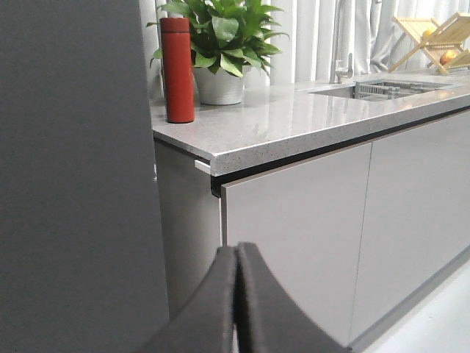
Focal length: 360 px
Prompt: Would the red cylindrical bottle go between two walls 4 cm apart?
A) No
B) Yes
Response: A

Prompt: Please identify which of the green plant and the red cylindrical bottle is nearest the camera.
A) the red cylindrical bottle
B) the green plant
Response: A

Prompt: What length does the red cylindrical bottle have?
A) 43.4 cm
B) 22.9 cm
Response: B

